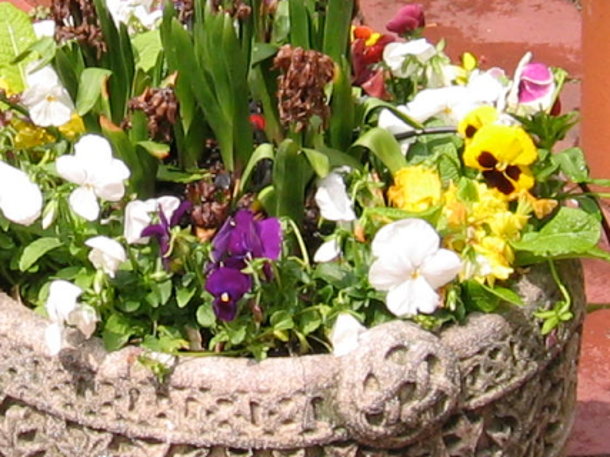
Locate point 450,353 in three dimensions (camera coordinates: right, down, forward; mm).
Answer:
(154, 133, 2284)

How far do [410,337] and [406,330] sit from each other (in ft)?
0.04

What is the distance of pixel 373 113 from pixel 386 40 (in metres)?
0.13

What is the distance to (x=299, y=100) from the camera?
232 centimetres

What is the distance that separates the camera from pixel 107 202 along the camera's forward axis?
2391mm

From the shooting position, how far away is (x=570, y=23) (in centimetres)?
508

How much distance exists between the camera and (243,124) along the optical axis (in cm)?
245

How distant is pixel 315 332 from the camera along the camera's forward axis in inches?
94.0

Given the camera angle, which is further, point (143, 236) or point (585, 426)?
point (585, 426)

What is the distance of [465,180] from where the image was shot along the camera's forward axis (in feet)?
7.95

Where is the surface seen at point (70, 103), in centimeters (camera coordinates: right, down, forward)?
(-27, -14, 243)

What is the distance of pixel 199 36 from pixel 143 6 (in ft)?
1.11

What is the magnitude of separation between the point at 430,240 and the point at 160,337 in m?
0.32

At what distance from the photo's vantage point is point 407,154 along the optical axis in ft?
8.43

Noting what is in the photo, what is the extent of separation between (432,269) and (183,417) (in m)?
0.31

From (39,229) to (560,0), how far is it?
2.99 metres

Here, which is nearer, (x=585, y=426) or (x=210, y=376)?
(x=210, y=376)

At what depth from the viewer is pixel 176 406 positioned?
2.27m

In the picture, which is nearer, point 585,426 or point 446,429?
point 446,429

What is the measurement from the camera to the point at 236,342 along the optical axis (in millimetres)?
2333

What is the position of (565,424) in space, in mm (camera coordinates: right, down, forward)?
(312, 237, 2594)
